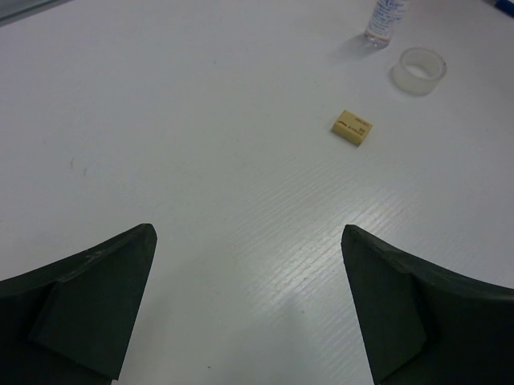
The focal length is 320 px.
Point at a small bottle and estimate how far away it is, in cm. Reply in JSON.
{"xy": [389, 11], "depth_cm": 32.2}
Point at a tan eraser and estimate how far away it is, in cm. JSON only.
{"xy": [354, 128], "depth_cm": 29.7}
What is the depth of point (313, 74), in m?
0.339
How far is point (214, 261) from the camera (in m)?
0.253
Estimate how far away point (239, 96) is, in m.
0.322
